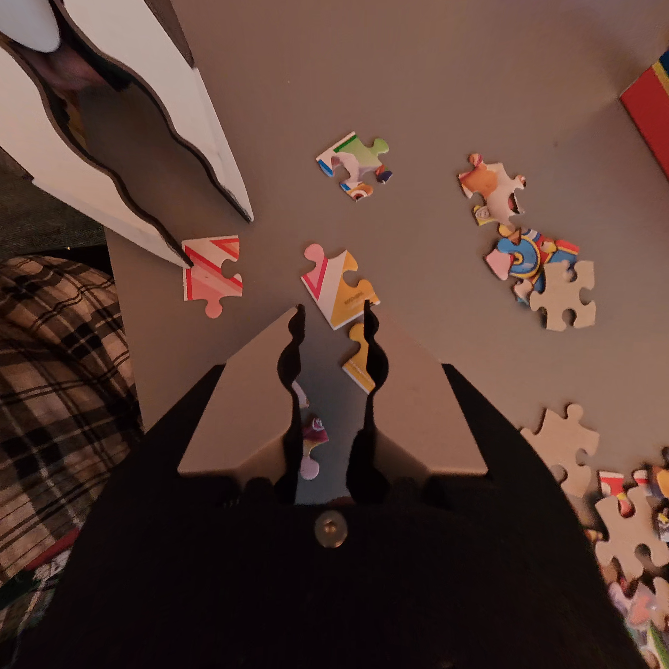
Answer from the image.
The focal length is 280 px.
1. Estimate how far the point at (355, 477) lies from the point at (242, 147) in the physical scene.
20.9 centimetres
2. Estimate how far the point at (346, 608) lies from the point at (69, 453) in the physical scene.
22.9 centimetres
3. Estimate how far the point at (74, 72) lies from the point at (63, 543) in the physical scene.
25.2 centimetres
